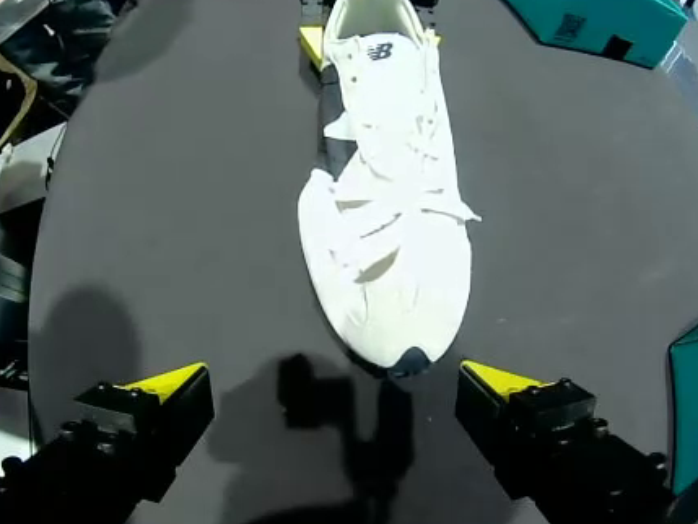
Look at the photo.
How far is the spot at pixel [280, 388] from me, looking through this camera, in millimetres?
220 mm

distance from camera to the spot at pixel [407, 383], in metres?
0.223 m

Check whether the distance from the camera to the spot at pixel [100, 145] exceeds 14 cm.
Yes

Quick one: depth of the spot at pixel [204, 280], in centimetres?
24.1 cm

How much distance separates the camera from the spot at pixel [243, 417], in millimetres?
213 mm

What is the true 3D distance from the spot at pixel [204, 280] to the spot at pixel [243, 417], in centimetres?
10.4 cm

